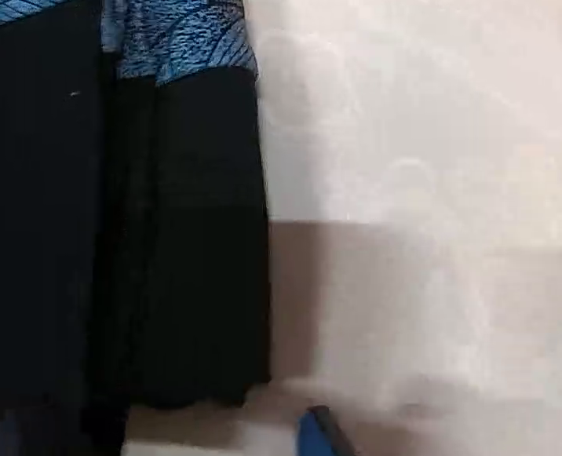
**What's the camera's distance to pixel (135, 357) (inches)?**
Its depth is about 5.5 in.

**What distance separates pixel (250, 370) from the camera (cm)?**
Around 15.9 cm.

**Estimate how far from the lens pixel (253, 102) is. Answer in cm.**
That's 17.0 cm.

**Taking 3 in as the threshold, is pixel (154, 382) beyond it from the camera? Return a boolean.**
True

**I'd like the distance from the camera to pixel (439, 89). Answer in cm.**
Maybe 20.3 cm.

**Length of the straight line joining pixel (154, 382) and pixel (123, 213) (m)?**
Just about 0.054 m.

